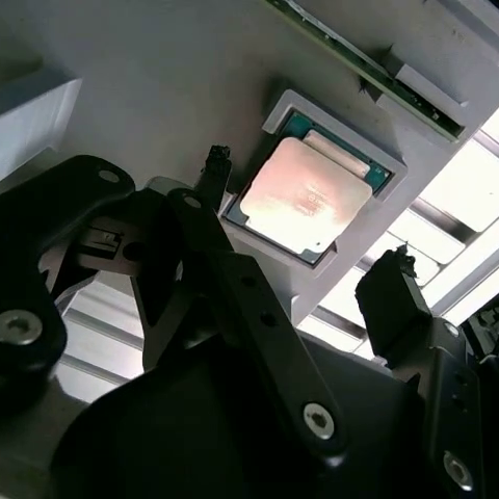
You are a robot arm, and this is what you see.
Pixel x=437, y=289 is 0.000 meters above the tabletop.
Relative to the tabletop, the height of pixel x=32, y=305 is 0.119 meters.
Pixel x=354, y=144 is 0.015 meters above the tabletop.
